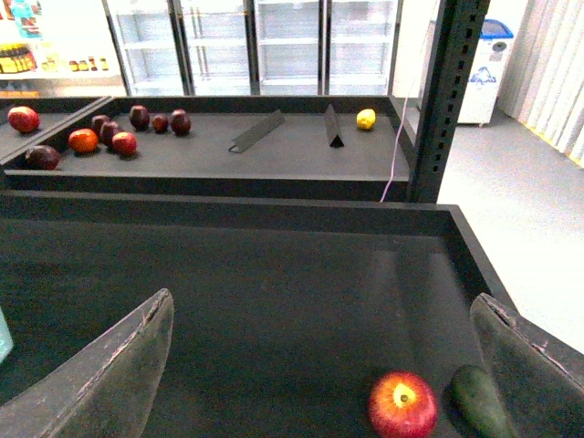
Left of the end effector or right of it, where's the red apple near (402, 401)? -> right
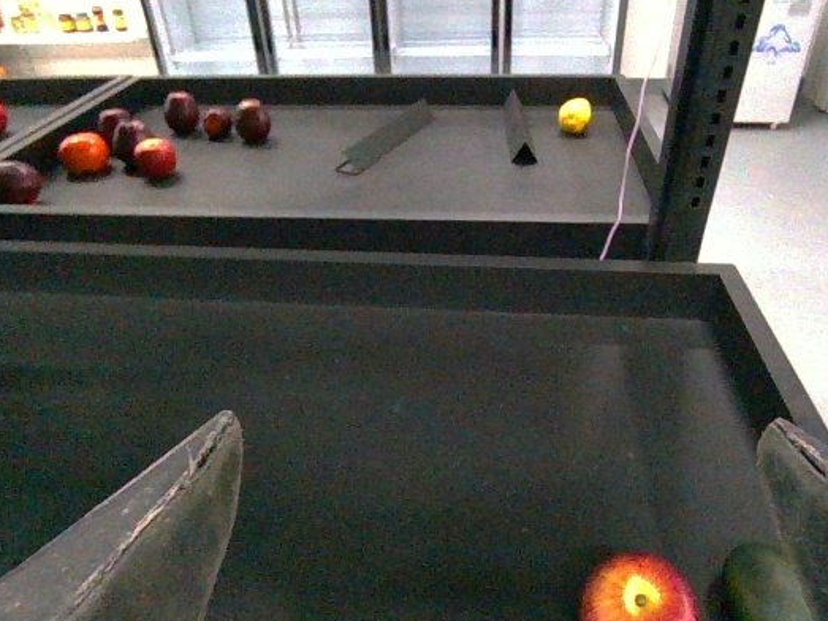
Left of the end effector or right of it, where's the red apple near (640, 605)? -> right
